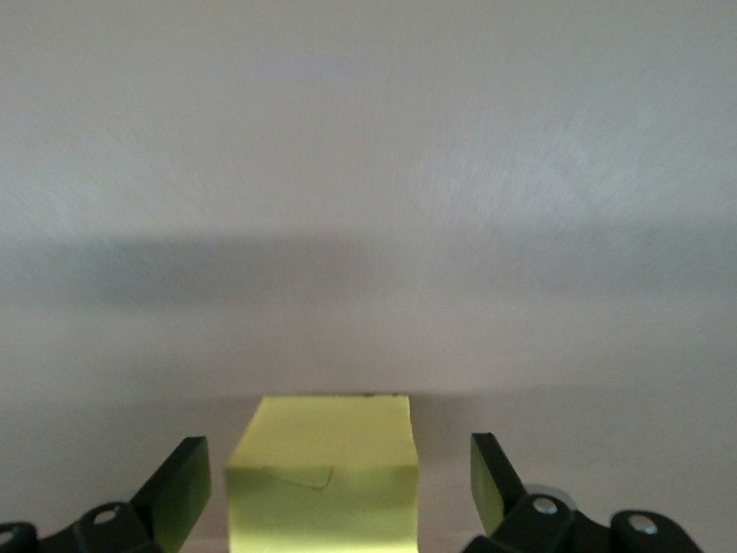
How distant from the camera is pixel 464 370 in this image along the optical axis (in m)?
0.195

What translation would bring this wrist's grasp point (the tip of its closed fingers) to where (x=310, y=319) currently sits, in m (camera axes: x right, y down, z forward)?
(-0.015, -0.042, 0.028)

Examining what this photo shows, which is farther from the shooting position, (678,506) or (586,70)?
(678,506)

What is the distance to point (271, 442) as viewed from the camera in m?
0.154

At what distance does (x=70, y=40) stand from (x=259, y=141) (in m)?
0.084

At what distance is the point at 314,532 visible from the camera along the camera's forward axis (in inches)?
5.23

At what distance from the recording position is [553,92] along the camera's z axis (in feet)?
0.594

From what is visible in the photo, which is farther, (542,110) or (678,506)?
(678,506)

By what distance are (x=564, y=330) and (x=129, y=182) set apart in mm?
195

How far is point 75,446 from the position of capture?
7.79 inches

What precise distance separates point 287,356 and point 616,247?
5.87 inches

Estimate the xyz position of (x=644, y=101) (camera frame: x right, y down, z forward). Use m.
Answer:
(0.113, -0.073, 0.182)

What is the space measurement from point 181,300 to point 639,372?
203mm

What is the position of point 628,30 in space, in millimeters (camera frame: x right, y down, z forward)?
(104, -100, 178)

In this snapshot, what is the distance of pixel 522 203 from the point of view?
0.612 feet

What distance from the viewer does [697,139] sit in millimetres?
184

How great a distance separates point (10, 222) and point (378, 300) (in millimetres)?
158

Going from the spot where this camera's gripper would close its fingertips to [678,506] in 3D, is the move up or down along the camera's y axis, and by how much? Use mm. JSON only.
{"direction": "down", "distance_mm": 46}

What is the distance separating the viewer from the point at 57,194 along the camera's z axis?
7.26 inches

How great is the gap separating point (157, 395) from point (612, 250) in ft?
0.681

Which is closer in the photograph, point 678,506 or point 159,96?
point 159,96

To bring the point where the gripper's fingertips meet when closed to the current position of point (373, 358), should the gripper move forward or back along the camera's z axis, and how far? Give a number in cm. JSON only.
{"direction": "forward", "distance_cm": 3.1}

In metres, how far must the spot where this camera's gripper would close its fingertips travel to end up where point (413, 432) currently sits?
0.047

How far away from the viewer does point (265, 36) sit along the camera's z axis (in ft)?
0.581

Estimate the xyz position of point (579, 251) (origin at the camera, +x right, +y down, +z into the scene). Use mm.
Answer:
(89, -11, 189)
